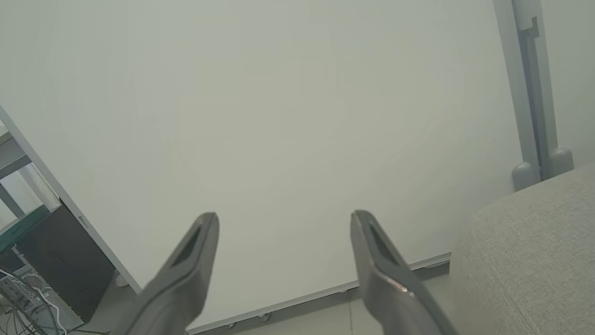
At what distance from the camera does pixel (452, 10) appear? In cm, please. approx. 59.1 centimeters
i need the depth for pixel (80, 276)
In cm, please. approx. 146.0 centimeters
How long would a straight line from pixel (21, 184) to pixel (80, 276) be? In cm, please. approx. 172.6 centimeters
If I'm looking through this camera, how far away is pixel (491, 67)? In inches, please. approx. 24.5 inches
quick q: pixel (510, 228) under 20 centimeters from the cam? no
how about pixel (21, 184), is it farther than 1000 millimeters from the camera yes
